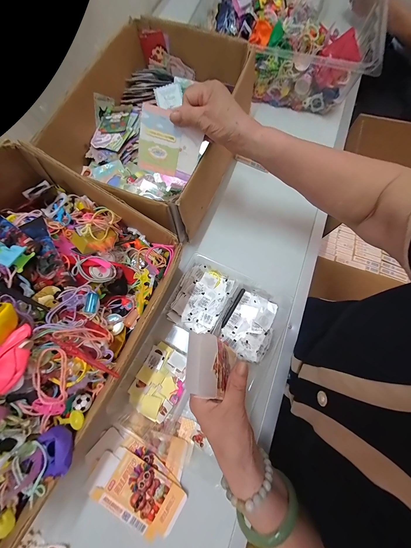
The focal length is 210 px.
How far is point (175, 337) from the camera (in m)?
0.351
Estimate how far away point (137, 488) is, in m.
0.329
